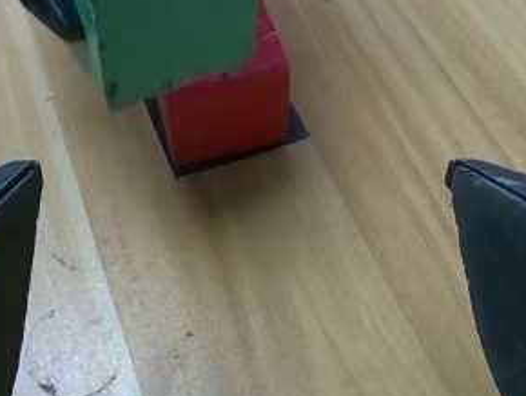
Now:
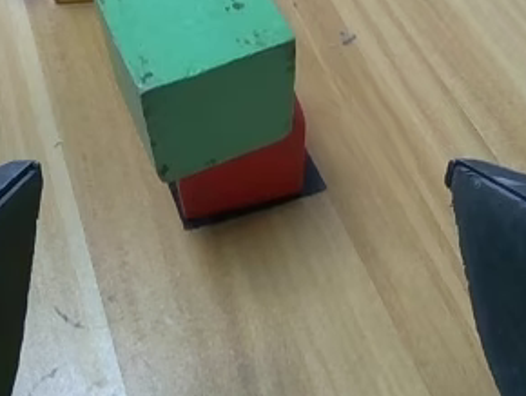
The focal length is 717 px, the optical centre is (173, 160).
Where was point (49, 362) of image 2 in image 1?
[47, 303]
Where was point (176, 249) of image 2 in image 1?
[166, 194]
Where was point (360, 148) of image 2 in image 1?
[341, 97]
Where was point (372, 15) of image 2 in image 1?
out of view
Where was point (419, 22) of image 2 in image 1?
out of view
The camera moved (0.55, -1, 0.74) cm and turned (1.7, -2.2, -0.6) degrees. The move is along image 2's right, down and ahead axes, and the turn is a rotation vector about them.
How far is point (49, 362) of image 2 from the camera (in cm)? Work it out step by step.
Match in image 1: (47, 303)
Lens distortion: small
With the camera's turn undone = (47, 303) rotated by (-1.7, 2.2, 0.6) degrees = (73, 323)
Disparity in y = 323 - 362 = -39 px
Pixels from centre = 323 - 160 = 163 px
Depth = (focal length × move down - pixels from centre × move ahead) / disparity = (717 × (-1) - 163 × 0.74) / (-39) = (-717 - 120.62) / (-39) = -837.62 / (-39) = 21.5 cm
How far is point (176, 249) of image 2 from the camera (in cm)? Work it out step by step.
Match in image 1: (166, 194)
Lens distortion: small
With the camera's turn undone = (166, 194) rotated by (-1.7, 2.2, 0.6) degrees = (193, 215)
Disparity in y = 215 - 249 = -34 px
Pixels from centre = 215 - 160 = 55 px
Depth = (focal length × move down - pixels from centre × move ahead) / disparity = (717 × (-1) - 55 × 0.74) / (-34) = (-717 - 40.7) / (-34) = -757.7 / (-34) = 22.3 cm
